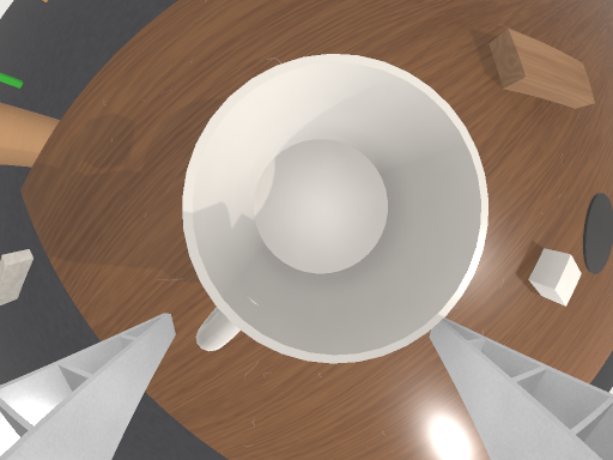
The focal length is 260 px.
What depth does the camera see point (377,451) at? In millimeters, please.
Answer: 180 mm.
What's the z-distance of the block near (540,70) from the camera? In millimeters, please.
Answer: 120 mm.
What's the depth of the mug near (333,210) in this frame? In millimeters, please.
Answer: 153 mm.
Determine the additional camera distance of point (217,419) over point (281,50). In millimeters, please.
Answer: 27 mm.
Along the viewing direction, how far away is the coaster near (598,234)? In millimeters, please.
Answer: 160 mm.
